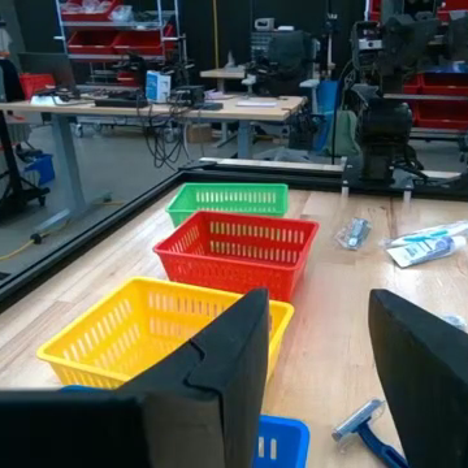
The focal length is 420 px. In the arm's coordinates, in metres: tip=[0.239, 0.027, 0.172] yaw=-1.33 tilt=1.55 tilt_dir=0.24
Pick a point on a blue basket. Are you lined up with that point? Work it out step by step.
Blue basket: pixel (277, 440)
Where the gripper would land if lowered straight down: below the image
Error right in the image ≈ -0.010 m
Error up in the image ≈ 0.072 m
Image right, in the arm's axes = (cos(yaw), sin(yaw)) = (cos(-1.33), sin(-1.33)) = (0.238, -0.971)
Image up, in the arm's axes = (-sin(yaw), cos(yaw)) = (0.971, 0.238)
Move = error right · image right + error up · image up = -0.010 · (0.238, -0.971) + 0.072 · (0.971, 0.238) = (0.068, 0.027) m
Goal = tip + move = (0.239, 0.027) + (0.068, 0.027) = (0.307, 0.054) m
Distance to move = √(0.068² + 0.027²) = 0.073 m
Lined up (within 0.02 m)? 0.073 ≥ 0.02, so no
